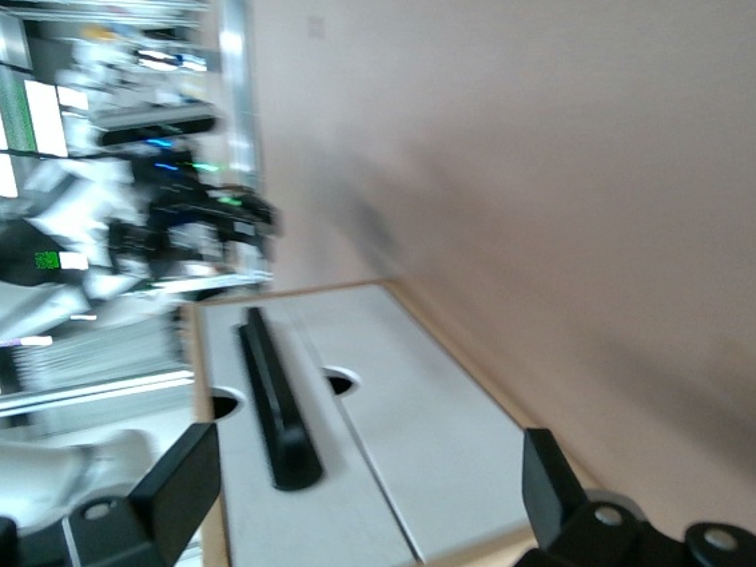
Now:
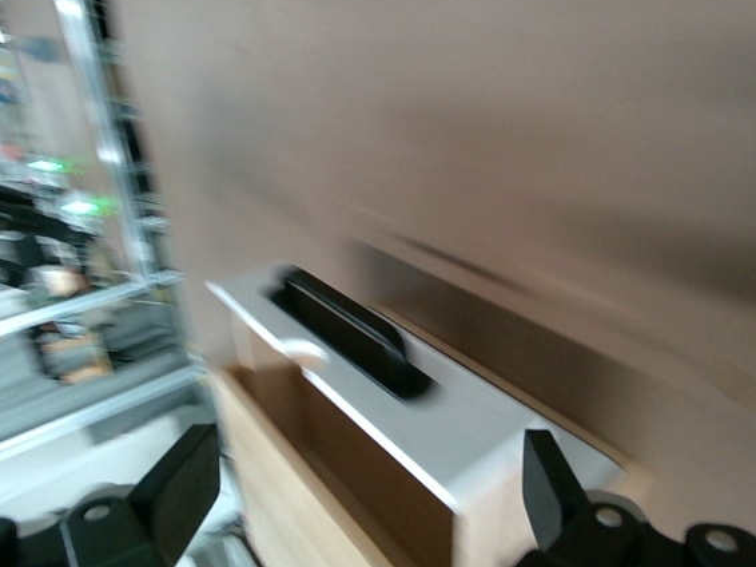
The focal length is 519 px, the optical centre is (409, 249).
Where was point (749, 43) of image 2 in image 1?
out of view
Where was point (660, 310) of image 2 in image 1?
[650, 256]
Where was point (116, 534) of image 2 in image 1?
on the gripper
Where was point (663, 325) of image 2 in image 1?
[652, 279]
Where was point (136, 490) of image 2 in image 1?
on the gripper
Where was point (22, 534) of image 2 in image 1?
on the gripper
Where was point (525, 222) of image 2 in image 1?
[514, 151]
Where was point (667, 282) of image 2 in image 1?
[659, 210]
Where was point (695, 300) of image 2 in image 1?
[694, 233]
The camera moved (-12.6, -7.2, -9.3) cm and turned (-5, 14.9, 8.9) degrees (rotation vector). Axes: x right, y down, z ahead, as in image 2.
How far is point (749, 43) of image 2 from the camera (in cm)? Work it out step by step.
In image 1: out of view, so can't triangulate
Depth by eye ≈ 26.5 cm
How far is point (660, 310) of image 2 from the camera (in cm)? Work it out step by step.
In image 1: (650, 256)
Lens distortion: small
Corrected for the turn = (650, 256) rotated by (5, -14.9, -8.9) degrees = (497, 187)
Parallax in x = 497 - 660 = -163 px
Pixels from centre = 497 - 409 = 88 px
Depth = (focal length · move right - pixels from centre · move ahead) / parallax = (519 · (-12.6) - 88 · (-9.3)) / (-163) = (-6539.4 - (-818.4)) / (-163) = -5721 / (-163) = 35.1 cm
